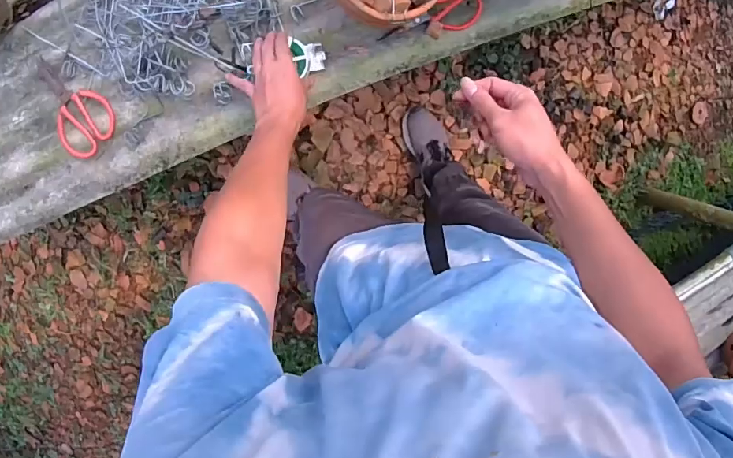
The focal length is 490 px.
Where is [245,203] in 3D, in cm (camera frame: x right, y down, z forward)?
(-11.2, -2.3, 44.4)

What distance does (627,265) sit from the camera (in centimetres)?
40.4

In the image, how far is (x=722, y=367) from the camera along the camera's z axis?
924mm

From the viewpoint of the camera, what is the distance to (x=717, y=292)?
91.9 cm

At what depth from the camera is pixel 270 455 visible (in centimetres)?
24.3

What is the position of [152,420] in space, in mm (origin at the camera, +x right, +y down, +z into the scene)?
(-130, 122, 262)

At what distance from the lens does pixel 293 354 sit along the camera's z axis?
4.592 feet

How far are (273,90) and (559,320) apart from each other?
451 mm

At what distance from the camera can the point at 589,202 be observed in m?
0.436

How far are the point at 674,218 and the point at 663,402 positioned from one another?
5.068ft

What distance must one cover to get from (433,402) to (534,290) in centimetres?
20.3

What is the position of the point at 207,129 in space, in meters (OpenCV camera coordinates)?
(-0.249, -0.150, 0.721)

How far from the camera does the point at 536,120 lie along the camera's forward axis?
0.478 meters

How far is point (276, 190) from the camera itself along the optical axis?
0.507 meters

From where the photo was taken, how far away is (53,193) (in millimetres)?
692

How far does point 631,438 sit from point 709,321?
3.248 feet

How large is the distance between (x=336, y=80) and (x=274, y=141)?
22.7 centimetres
